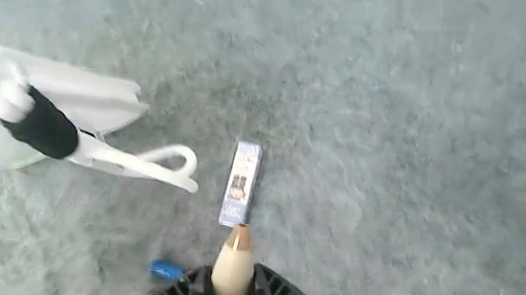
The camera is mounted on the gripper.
**longest dimension the small eraser**
0.063 metres end to end.

**Measure how far the small eraser at (246,162) and the beige pencil at (233,268) are from each other.**
About 0.194 metres, straight-line.

**Which has the larger distance to the camera, the beige pencil or the small eraser?**
The small eraser, it's more distant.

